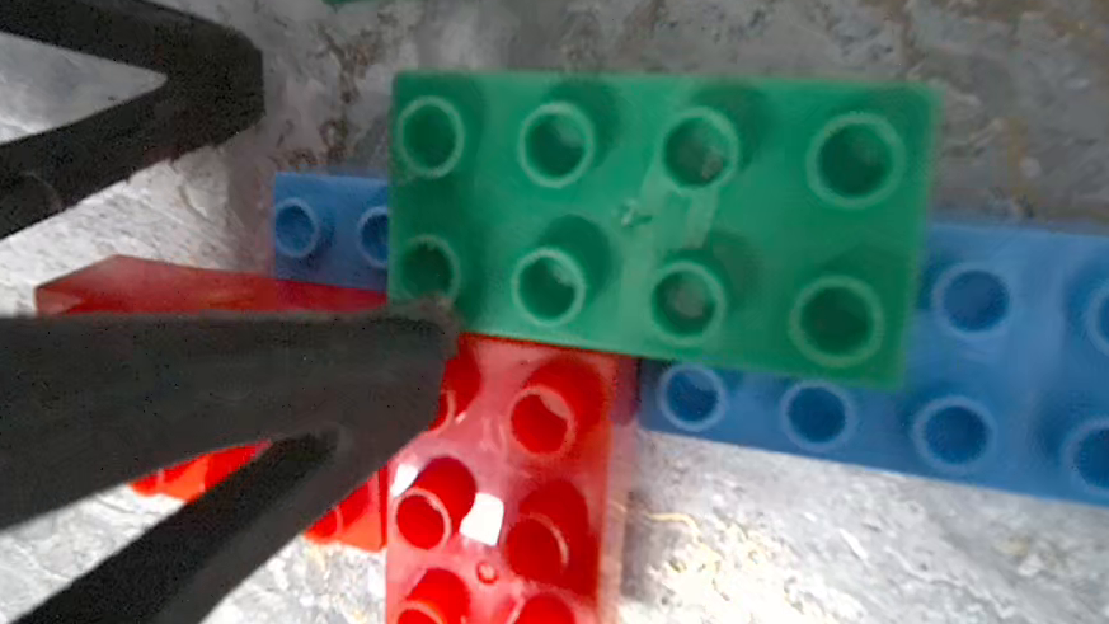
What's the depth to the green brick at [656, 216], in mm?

99 millimeters or so.

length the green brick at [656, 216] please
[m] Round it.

I'd say 0.06 meters.

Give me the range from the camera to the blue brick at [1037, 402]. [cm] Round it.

Maybe 10 centimeters.

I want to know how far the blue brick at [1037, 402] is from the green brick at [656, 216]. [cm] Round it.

That's roughly 5 centimeters.

